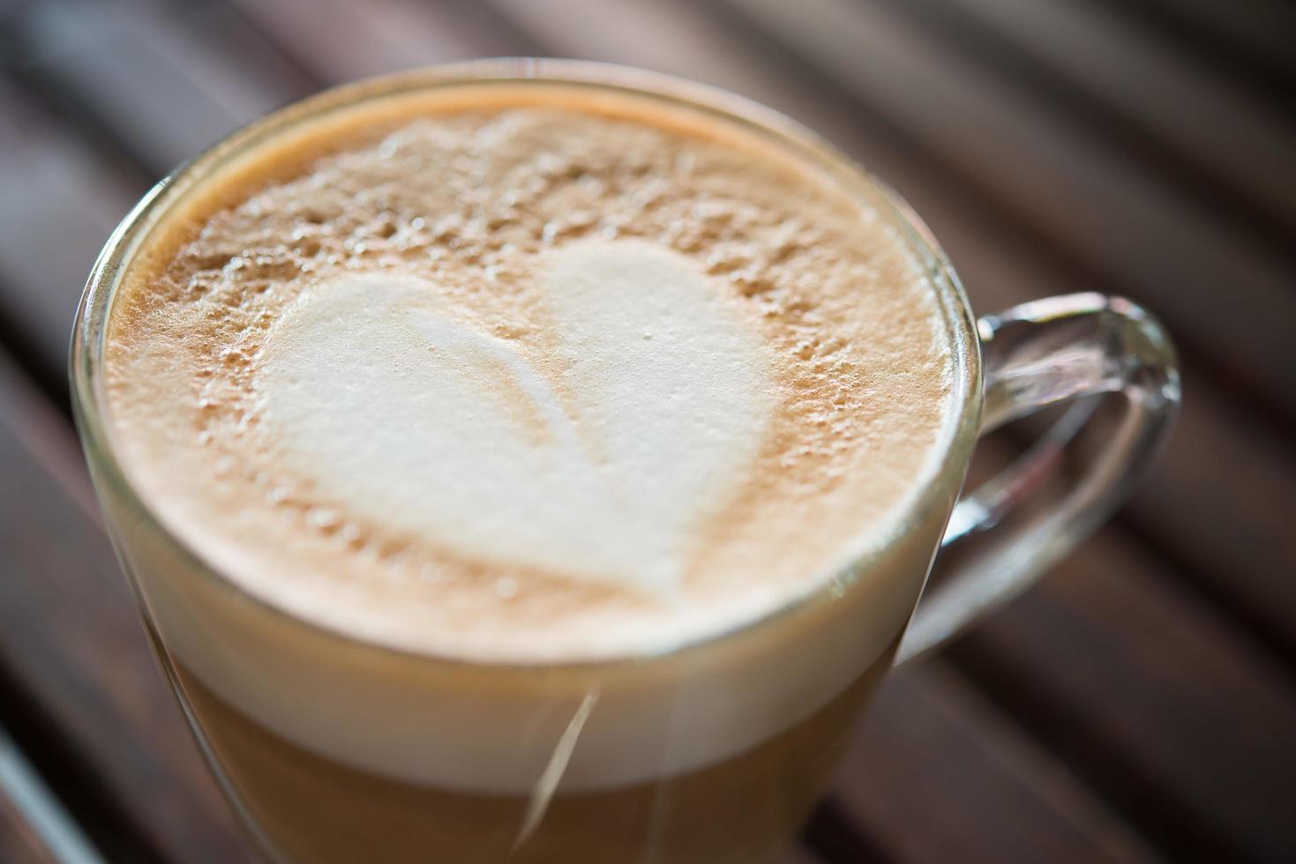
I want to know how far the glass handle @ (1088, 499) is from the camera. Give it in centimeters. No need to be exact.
Around 22 cm.
